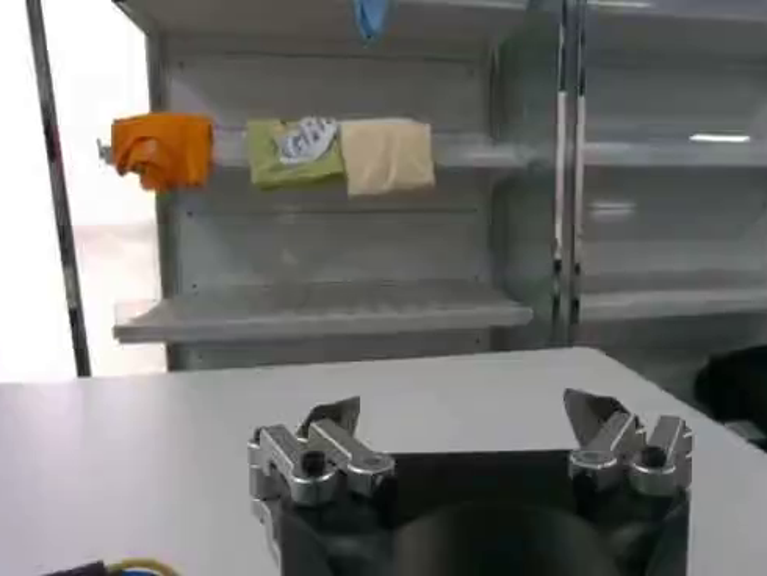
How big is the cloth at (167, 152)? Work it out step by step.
Real size ≈ 18.4 cm
Opposite edges: (113, 152), (210, 152)
Apparent size = 210 − 113 = 97 px
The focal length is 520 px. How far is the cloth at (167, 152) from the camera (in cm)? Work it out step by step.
Distance = focal length × real size / apparent size = 520 × 18.4 / 97 = 98.6 cm
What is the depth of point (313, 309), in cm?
120.4
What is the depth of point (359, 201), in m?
1.473
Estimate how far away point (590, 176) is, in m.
1.566
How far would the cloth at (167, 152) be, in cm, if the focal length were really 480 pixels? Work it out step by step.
Distance = focal length × real size / apparent size = 480 × 18.4 / 97 = 91.1 cm
